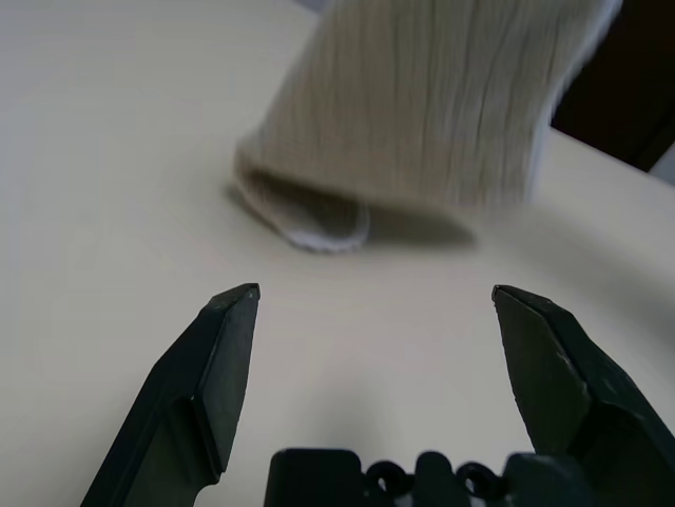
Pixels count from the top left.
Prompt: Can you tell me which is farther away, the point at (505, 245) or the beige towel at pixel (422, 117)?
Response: It's the point at (505, 245).

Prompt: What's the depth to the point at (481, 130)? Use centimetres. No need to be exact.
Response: Maybe 24 centimetres.

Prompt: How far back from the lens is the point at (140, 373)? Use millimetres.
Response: 190 millimetres.

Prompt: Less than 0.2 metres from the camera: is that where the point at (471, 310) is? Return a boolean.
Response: False

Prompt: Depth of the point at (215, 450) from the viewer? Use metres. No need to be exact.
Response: Depth: 0.08 metres.

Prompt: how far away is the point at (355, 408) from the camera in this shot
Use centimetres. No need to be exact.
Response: Its depth is about 20 centimetres.

